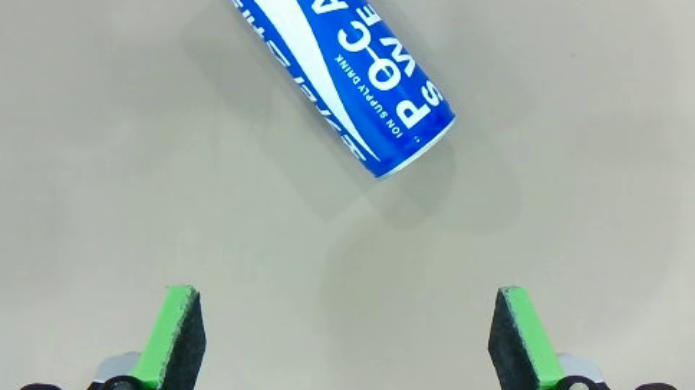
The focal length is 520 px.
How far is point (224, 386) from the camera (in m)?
0.288
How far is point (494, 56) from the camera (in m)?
0.280
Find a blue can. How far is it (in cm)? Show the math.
Location: (336, 68)
Endpoints: (290, 77), (374, 10)
Size in the image = sqrt((374 - 290)^2 + (77 - 10)^2) = 107 px
True size: about 5.1 cm
Distance from the camera = focal length * true size / size in the image = 520 * 5.1 / 107 = 24.8 cm
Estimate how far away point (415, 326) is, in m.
0.289
